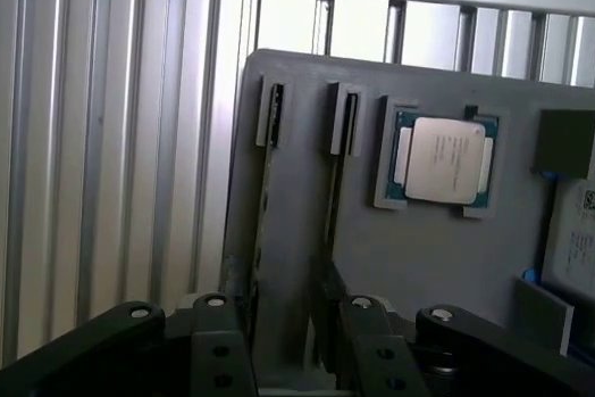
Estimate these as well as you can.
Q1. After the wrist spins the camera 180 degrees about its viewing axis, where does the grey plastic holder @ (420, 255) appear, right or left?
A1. Left.

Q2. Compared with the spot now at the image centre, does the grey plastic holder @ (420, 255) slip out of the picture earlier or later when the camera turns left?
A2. Earlier.

